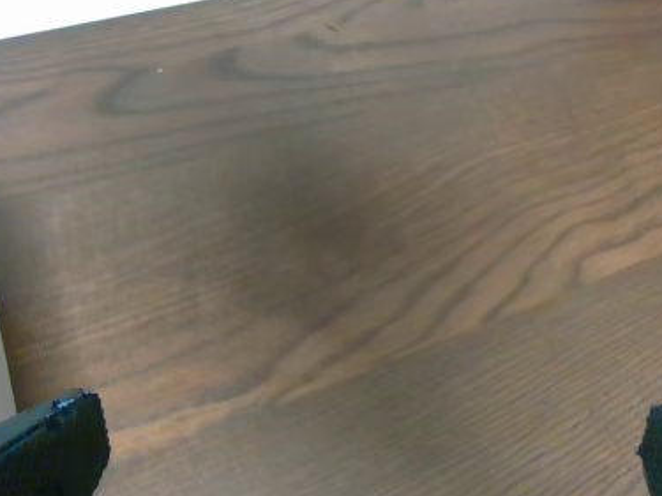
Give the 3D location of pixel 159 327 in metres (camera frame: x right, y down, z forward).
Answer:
(-0.107, 0.049, 0.368)

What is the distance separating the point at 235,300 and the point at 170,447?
0.095m

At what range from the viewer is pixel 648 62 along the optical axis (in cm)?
49.9

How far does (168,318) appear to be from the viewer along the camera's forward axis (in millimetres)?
370

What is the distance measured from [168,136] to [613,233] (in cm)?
34.0

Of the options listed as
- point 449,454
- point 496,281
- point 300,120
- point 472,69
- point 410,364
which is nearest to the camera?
point 449,454

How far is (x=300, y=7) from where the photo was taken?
50.0cm

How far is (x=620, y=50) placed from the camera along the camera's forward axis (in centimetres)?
50.3

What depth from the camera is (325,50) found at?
48.0 cm

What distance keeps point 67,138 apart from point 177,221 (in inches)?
4.27

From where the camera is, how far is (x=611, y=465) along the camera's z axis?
341mm

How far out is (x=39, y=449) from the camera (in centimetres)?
8.4

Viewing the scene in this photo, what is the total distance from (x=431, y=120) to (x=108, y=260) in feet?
0.855

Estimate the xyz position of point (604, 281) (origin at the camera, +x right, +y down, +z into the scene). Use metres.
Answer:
(0.196, 0.024, 0.397)

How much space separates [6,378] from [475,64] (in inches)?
16.32

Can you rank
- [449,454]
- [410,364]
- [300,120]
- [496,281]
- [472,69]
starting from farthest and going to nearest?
[472,69], [300,120], [496,281], [410,364], [449,454]

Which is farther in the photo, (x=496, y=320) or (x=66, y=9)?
(x=66, y=9)

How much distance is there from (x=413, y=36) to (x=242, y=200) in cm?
21.9

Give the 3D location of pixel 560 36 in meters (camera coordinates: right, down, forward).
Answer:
(0.210, -0.194, 0.505)

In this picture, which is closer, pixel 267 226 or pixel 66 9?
pixel 267 226

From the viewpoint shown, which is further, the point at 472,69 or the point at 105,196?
the point at 472,69

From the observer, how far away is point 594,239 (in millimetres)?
412

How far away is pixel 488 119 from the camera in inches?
17.98
